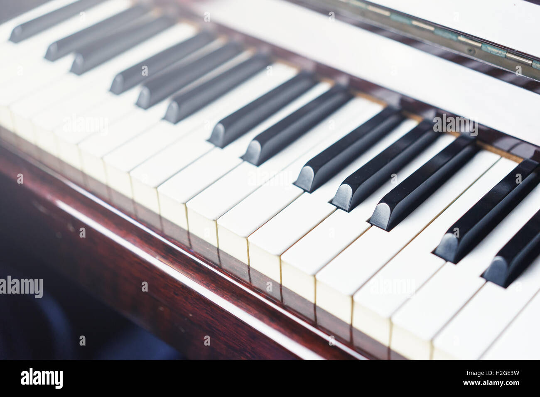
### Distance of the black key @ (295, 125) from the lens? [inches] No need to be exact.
About 21 in

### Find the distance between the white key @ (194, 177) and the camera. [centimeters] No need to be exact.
About 52 cm

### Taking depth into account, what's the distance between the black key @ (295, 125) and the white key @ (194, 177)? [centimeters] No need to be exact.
About 7 cm

